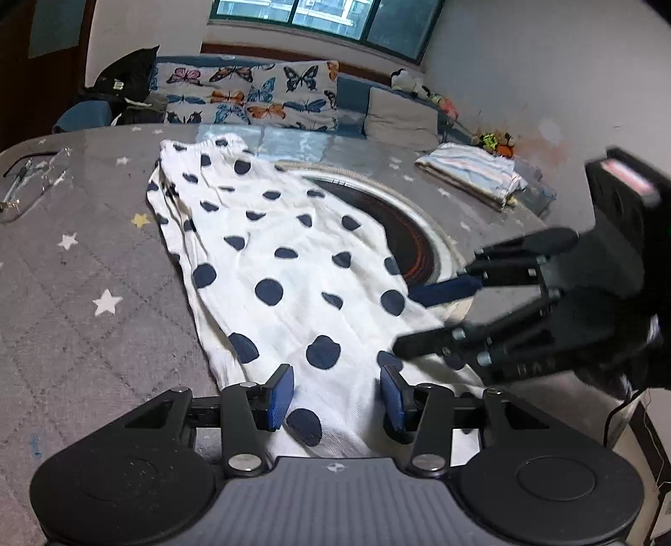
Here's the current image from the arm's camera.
A string stretched from the star-print desk near (81, 269) to the polka-dot garment near (285, 260) would measure 6.7 inches.
A string stretched from the spot at (534, 389) to the spot at (272, 349) would measure 9.0 inches.
A string stretched from the spot at (131, 114) to the spot at (306, 145) would measure 44.8 inches.
